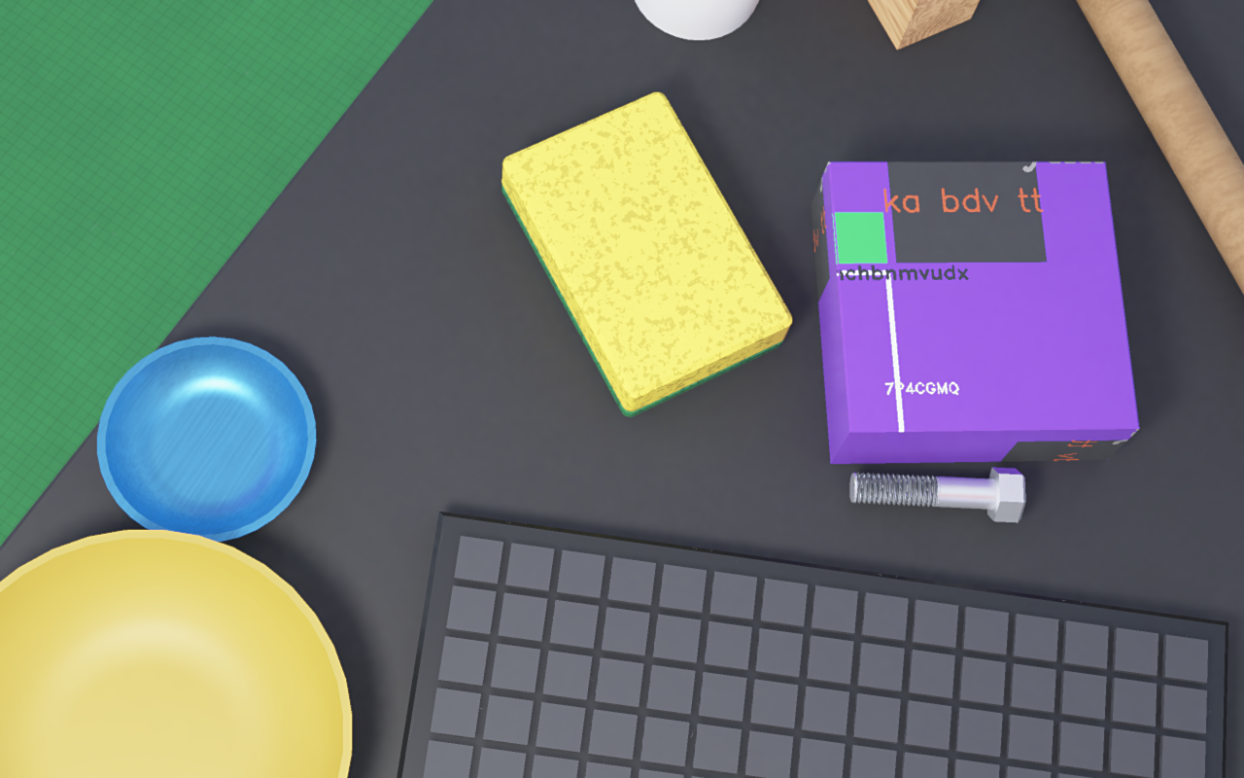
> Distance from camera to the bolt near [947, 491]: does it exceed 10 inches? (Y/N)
Y
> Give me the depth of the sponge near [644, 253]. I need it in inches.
30.5 inches
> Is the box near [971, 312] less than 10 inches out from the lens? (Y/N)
N
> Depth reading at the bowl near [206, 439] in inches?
30.0 inches
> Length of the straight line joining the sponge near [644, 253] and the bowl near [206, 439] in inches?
7.1 inches
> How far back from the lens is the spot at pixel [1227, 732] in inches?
29.9 inches
